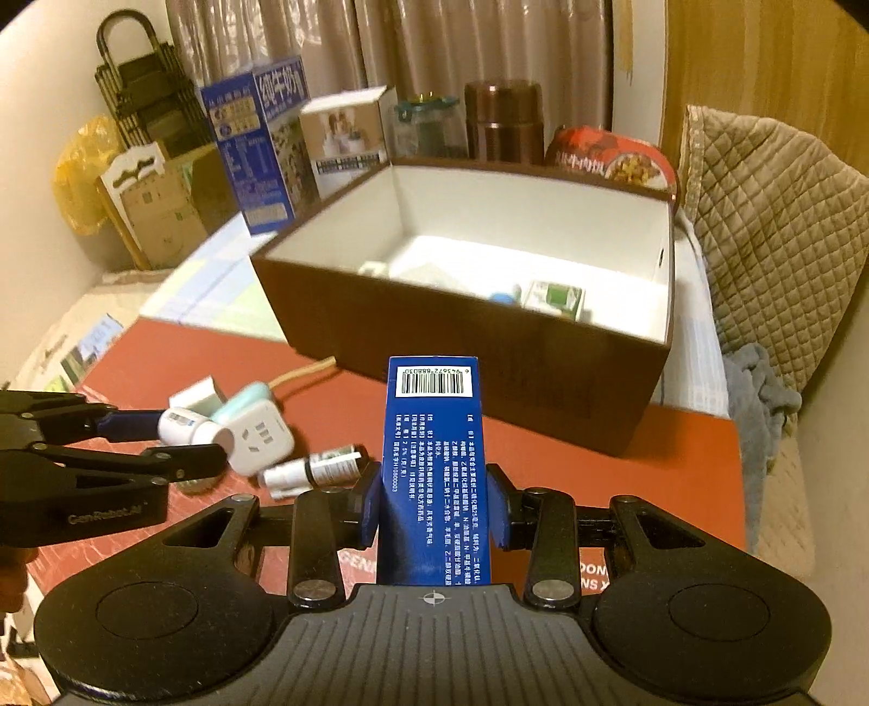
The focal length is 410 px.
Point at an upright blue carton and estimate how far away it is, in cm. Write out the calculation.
Pixel: (435, 467)
Opposite edges: (381, 471), (485, 471)
Span in the image = 485 - 381 = 104 px
Physical span ≈ 3.4 cm
Distance from the camera = focal length * physical span / span in the image = 410 * 3.4 / 104 = 13.4 cm
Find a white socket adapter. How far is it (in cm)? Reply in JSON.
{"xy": [259, 439], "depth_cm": 29.6}
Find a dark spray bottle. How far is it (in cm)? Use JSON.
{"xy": [320, 469], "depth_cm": 28.7}
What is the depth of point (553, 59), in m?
1.007
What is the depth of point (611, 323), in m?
0.379
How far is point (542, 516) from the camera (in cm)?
8.2
